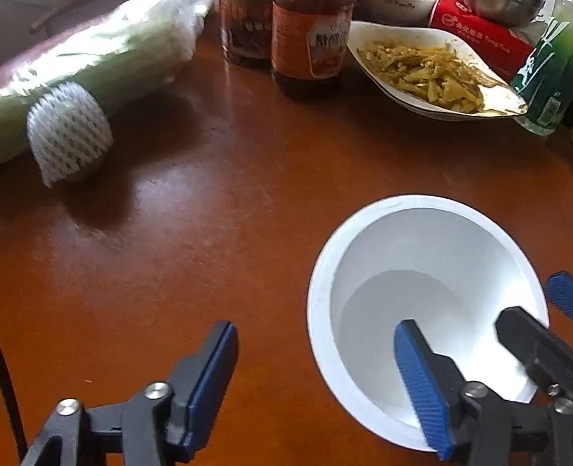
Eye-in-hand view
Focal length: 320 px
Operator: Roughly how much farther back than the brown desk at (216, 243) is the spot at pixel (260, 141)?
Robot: Roughly 4.3 centimeters
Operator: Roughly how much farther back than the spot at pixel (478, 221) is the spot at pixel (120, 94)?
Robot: Roughly 8.0 centimeters
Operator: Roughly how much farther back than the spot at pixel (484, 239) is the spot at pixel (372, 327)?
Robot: Roughly 2.1 centimeters
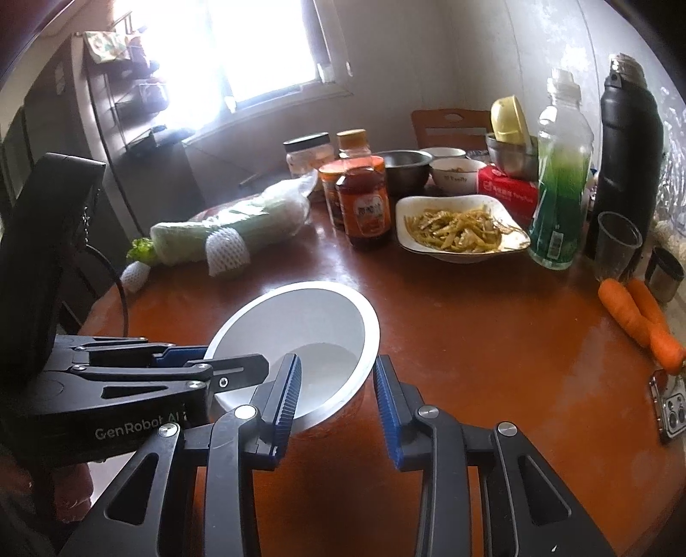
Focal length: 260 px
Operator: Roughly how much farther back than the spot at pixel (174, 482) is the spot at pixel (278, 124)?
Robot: Roughly 105.5 centimeters
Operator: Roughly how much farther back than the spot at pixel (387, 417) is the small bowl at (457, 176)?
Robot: Roughly 29.5 centimeters
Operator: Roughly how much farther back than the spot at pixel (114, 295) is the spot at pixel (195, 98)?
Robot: Roughly 54.5 centimeters
